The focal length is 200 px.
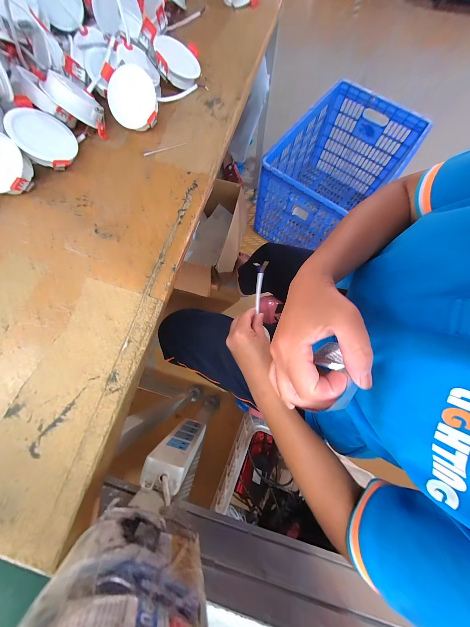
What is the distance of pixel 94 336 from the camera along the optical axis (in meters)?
0.239

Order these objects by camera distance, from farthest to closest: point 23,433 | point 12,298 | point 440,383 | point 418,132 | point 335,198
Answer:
point 335,198, point 418,132, point 12,298, point 23,433, point 440,383

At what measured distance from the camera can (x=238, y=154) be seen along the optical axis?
933 millimetres

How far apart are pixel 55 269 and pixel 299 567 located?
1.622 feet

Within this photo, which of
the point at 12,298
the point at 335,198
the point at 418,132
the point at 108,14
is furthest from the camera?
the point at 335,198

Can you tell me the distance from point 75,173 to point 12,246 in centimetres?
13.8

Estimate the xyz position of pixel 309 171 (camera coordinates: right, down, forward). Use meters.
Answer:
(0.484, -0.918, 1.290)

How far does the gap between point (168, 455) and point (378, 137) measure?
1557 mm

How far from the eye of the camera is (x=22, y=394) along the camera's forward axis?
221 millimetres

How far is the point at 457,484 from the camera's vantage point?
0.455ft

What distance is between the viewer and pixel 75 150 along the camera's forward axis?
0.974ft

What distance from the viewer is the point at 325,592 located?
0.236 meters

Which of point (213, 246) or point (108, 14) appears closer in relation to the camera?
point (108, 14)

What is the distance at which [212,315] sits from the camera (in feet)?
1.421

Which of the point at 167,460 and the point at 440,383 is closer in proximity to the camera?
the point at 440,383

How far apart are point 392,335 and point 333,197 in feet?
4.515

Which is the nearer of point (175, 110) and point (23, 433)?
point (23, 433)

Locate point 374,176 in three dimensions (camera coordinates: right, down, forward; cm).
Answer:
(81.1, -80.0, 116.3)

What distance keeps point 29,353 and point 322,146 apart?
1.609 meters

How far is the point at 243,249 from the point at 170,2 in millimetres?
815

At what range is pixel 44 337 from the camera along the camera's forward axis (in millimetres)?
238

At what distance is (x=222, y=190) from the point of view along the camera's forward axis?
0.943 metres

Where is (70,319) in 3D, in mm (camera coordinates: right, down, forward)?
(-198, 6, 244)
